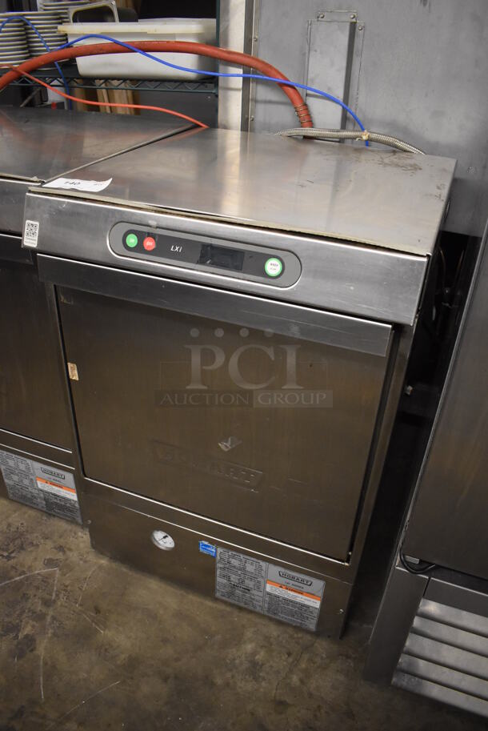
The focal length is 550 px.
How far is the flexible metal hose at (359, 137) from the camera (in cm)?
128.8
